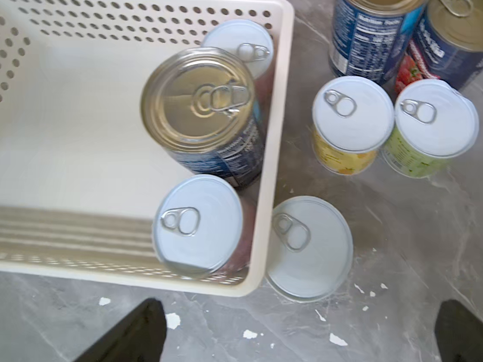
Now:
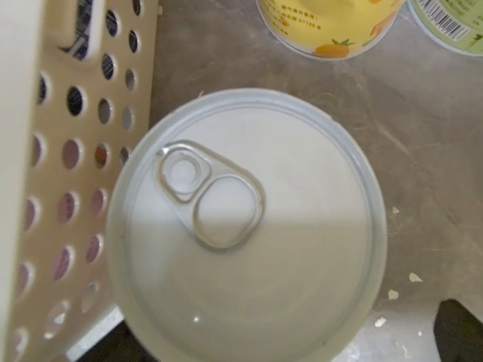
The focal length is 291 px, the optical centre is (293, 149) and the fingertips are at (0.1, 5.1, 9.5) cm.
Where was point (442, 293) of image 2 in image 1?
[398, 296]
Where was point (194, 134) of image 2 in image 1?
[288, 210]
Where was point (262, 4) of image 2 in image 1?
[316, 150]
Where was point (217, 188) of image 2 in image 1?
[294, 229]
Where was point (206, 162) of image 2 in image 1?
[291, 220]
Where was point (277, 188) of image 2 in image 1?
[315, 232]
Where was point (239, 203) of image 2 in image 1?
[302, 235]
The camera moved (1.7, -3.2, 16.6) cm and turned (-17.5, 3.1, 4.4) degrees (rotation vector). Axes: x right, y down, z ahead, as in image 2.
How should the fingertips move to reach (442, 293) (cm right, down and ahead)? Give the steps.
Match in image 1: (398, 296)
Lens distortion: small
Corrected for the turn = (398, 296) rotated by (17.5, -3.1, -4.4) degrees = (378, 188)
Shift in y = 188 - 293 = -105 px
Pixels from centre = 188 - 149 = 39 px
Depth = (focal length * move down - pixels from centre * move ahead) / shift = (291 * (-3.2) - 39 * 16.6) / (-105) = (-931.2 - 647.4) / (-105) = -1578.6 / (-105) = 15.0 cm
Right of the camera: about 7.6 cm
Down from the camera: about 7.0 cm
Offset = (right, down, depth) - fingertips = (7.6, 7.0, 15.0) - (0.1, 5.1, 9.5) = (7.5, 1.9, 5.5) cm
Between the fingers? no
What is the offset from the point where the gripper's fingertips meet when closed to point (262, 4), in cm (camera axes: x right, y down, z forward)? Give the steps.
Match in image 1: (316, 150)
Lens distortion: small, but non-square pixels can throw off triangulation
Depth: about 13.1 cm
Right of the camera: about -1.4 cm
Down from the camera: about -6.1 cm
Offset = (right, down, depth) - fingertips = (-1.4, -6.1, 13.1) - (0.1, 5.1, 9.5) = (-1.5, -11.2, 3.6) cm
Between the fingers? no
